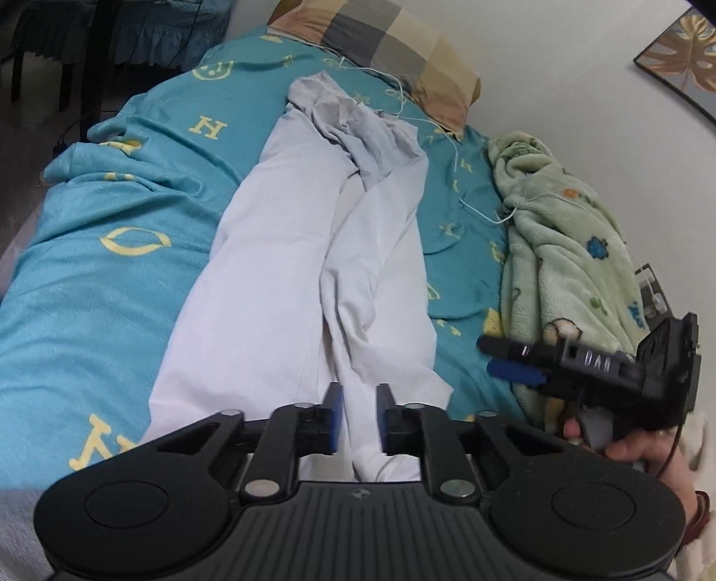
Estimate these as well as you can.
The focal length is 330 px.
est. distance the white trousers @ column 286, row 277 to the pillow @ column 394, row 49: 999 mm
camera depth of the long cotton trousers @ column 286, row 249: 302 mm
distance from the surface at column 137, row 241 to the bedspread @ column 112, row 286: 50 mm
